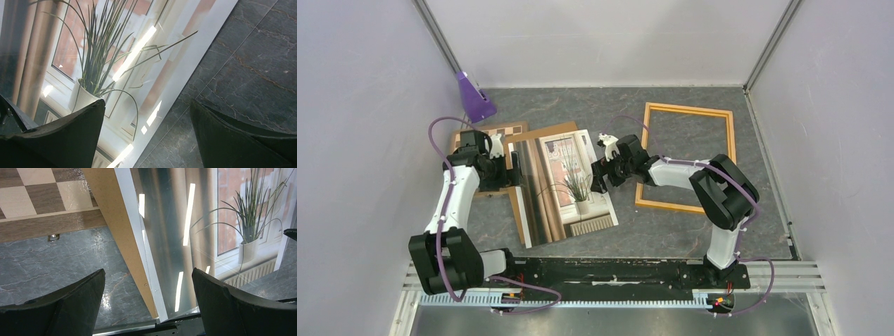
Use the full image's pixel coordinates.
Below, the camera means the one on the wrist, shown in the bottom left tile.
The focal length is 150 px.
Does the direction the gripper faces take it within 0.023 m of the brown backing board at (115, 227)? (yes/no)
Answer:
no
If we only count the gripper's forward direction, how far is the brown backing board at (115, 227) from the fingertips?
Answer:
Around 69 mm forward.
